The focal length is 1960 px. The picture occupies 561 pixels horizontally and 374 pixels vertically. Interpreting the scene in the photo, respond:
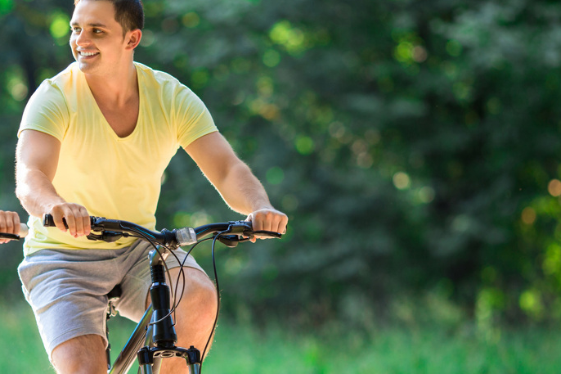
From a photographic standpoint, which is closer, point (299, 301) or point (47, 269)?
point (47, 269)

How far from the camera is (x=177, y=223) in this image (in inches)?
1173

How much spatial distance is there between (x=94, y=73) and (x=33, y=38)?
21.7 meters

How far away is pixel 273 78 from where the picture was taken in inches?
1093

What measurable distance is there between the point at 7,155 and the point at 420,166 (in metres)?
6.07

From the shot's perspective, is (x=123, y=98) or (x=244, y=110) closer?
(x=123, y=98)

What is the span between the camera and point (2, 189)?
28945 mm

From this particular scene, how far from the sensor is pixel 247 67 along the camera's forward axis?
2771 cm

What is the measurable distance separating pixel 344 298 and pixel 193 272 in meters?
22.2

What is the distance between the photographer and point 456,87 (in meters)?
27.1

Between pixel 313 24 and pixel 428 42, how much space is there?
177cm

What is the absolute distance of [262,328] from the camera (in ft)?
96.1

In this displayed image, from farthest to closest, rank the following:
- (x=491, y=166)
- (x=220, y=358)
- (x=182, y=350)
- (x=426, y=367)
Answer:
(x=491, y=166)
(x=220, y=358)
(x=426, y=367)
(x=182, y=350)

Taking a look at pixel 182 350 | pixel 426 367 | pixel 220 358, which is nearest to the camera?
pixel 182 350

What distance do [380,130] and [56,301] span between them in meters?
21.7

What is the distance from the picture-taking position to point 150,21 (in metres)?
29.1

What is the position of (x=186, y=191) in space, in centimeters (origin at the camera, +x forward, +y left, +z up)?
(2750, 133, -7)

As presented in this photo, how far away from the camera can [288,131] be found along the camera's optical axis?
2842 centimetres

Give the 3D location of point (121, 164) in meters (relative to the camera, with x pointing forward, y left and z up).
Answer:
(7.14, 0.58, 0.08)

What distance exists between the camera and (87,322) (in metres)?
6.77

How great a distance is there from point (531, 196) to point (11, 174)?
793cm

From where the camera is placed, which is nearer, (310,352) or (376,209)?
(310,352)

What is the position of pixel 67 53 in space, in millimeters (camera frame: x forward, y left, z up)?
(28897, 3152, 1974)
